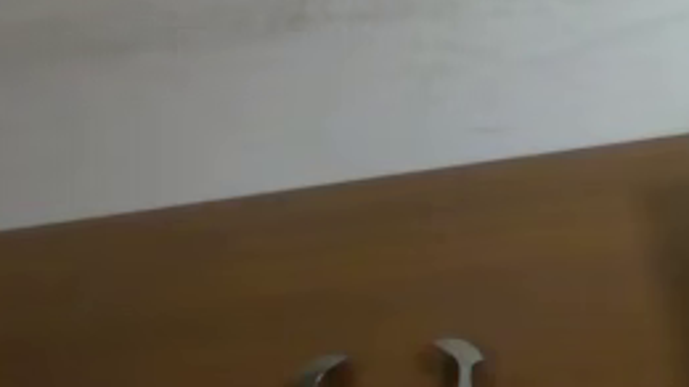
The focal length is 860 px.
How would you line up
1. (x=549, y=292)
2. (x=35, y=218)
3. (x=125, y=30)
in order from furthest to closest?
(x=35, y=218), (x=125, y=30), (x=549, y=292)

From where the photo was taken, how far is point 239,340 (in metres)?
0.483

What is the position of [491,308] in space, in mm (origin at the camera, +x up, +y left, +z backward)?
(-61, -77, -447)

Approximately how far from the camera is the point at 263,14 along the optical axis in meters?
0.612

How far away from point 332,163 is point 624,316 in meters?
0.291

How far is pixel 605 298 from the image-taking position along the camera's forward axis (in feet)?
1.401

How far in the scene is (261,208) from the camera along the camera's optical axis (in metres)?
0.644

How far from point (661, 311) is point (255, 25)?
34.5 centimetres

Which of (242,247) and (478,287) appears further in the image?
(242,247)

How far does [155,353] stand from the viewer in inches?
19.46

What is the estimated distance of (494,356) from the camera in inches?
16.05

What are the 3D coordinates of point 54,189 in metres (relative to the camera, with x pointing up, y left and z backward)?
(0.001, 0.207, -0.697)

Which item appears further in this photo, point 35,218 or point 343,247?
point 35,218

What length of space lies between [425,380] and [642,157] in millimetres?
256

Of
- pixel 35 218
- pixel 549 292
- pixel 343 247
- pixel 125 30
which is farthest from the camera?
pixel 35 218

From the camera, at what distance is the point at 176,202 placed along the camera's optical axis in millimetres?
684

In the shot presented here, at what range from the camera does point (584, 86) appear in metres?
0.589

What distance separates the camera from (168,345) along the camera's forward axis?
0.499 meters

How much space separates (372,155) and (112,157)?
0.617 ft

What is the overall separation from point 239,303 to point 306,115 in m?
0.169

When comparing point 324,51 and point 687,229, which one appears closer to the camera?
point 687,229

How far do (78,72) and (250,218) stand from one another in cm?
15.5

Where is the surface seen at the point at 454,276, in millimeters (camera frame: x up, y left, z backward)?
(-47, -63, -486)
